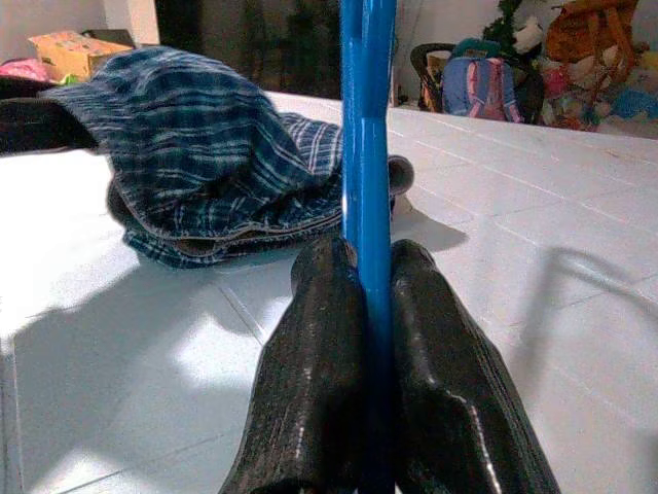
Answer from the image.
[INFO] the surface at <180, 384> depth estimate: 15.7cm.
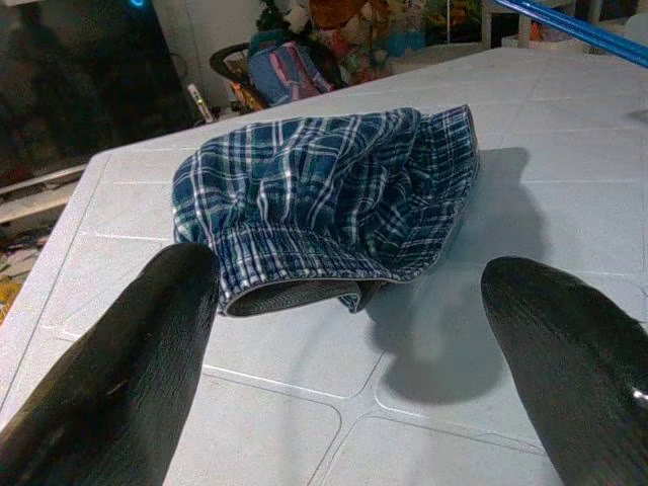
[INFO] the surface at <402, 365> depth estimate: 17.9cm.
